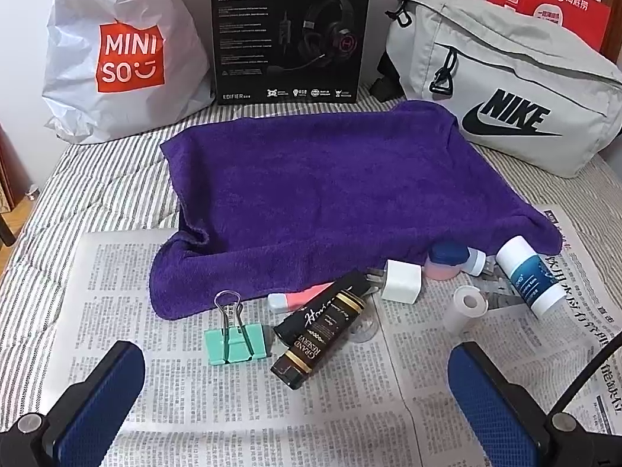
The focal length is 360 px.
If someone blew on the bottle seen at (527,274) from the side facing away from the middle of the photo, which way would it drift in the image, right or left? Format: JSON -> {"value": "left"}
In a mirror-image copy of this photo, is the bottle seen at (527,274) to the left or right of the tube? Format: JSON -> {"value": "left"}
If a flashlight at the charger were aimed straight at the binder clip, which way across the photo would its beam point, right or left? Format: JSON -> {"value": "left"}
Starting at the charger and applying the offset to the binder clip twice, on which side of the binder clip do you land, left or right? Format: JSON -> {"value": "left"}
